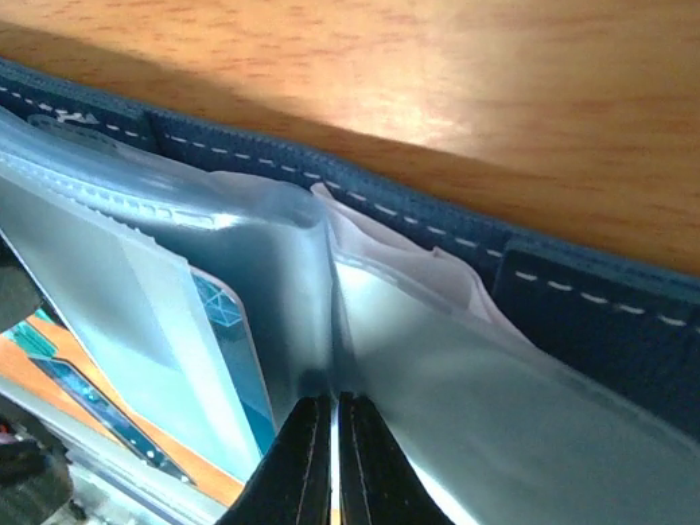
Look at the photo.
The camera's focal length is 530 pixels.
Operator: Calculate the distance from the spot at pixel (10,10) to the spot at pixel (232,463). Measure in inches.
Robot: 3.6 inches
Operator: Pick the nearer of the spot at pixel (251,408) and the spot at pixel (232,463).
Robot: The closer one is the spot at pixel (251,408).
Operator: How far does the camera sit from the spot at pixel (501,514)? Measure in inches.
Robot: Its depth is about 3.1 inches.
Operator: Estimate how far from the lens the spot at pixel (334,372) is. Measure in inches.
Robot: Close to 3.0 inches.
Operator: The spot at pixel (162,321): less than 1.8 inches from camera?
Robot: no
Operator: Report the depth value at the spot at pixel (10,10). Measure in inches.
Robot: 2.7 inches, roughly.
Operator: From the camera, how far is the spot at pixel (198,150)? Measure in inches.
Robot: Close to 2.5 inches.
